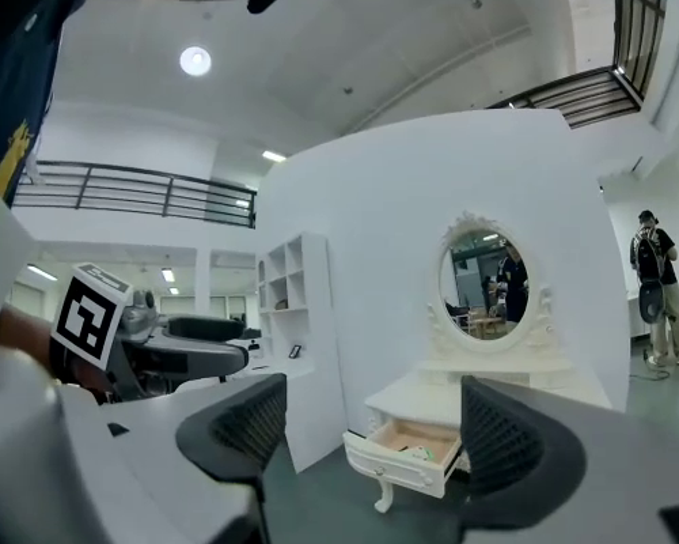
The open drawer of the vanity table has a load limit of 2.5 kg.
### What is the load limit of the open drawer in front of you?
The open drawer's load limit is 2.5 kg.

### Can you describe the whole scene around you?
I'm in a bright, white-walled indoor space with a high ceiling and dark railings on an upper level. Ahead of my gripper is a cream vanity table with an ornate oval mirror and an open drawer, and a white shelving unit stands to its left. A person wearing a backpack stands on the right, and a black-and-white square marker is visible on the left.

### If I'm looking through this camera, how far away is the point at (461, 153)?
approximately 1.02 m

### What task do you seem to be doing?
Possibly opening or closing a drawer, or handling something in it.

### Give the depth of the point located at (397, 463) relative to the camera.
approximately 0.52 m

### From this vantage point, how far off is the point at (268, 317)?
approximately 2.36 m

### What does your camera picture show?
It shows a pair of dark gripper fingers in front of an ornate cream dressing table with an oval mirror and a pulled-out drawer.

